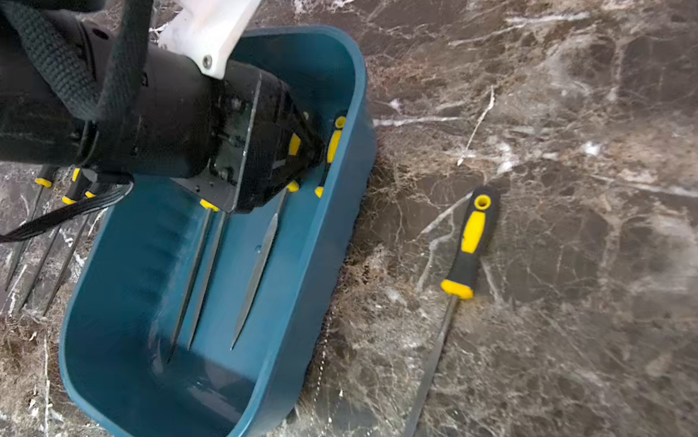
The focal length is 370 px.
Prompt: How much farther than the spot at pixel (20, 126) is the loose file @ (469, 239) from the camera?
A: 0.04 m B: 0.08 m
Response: B

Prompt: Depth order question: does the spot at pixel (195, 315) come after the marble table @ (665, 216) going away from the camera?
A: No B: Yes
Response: B

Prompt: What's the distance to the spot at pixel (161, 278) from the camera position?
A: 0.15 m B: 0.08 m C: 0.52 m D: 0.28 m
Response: D

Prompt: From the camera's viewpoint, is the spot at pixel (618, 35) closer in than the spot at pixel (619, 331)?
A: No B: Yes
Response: A

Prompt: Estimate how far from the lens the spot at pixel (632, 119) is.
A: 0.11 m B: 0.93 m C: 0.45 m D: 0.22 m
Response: D

